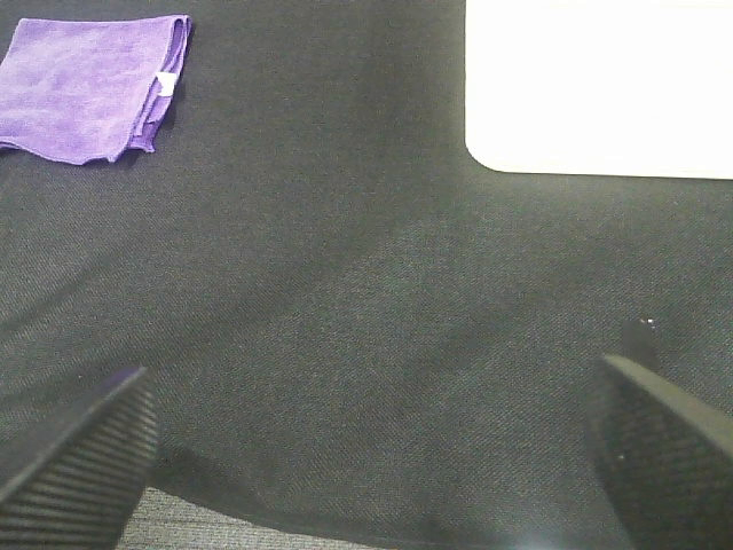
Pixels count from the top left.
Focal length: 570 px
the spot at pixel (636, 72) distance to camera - 45.2 cm
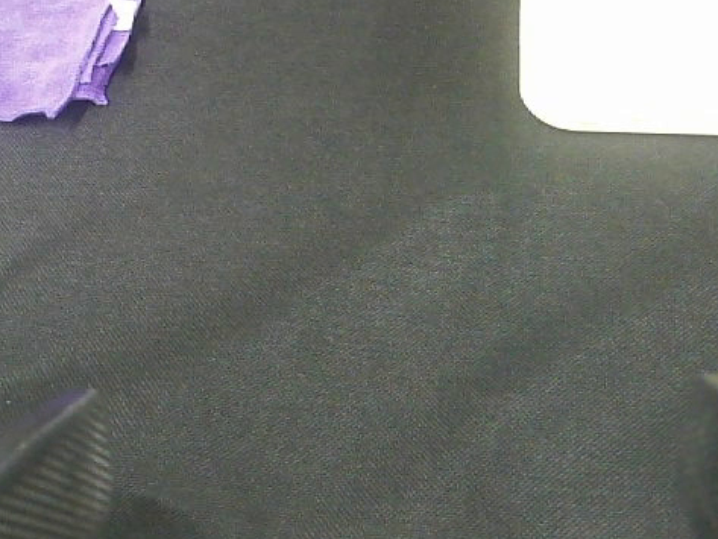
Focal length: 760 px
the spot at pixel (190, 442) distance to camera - 34.1 cm
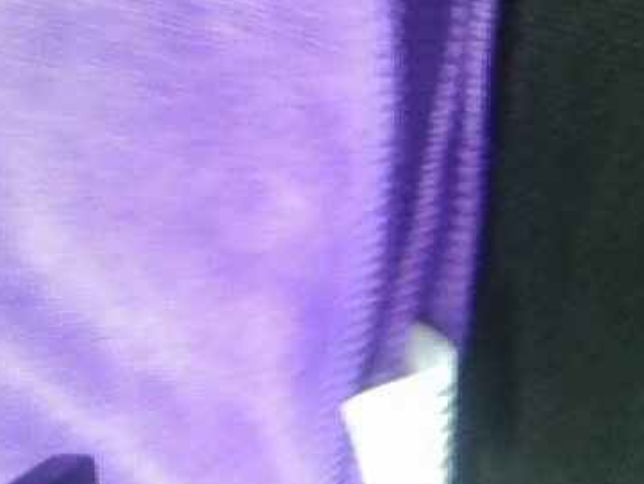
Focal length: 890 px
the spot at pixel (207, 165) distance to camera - 13.9 cm
